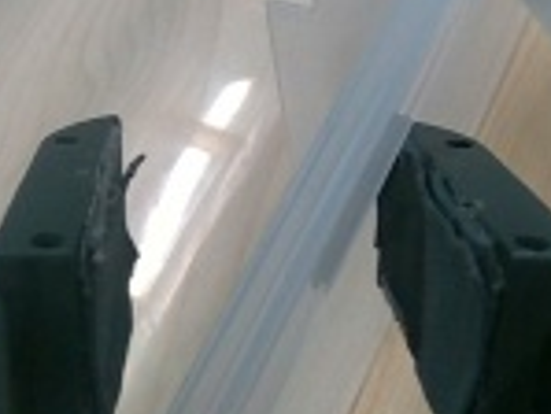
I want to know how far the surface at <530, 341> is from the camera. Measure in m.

0.081

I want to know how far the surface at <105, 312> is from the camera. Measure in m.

0.086

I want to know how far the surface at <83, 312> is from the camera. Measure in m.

0.079

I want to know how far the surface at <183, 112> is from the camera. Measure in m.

0.213

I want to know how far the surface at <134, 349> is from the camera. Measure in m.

0.180

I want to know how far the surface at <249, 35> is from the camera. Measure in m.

0.225

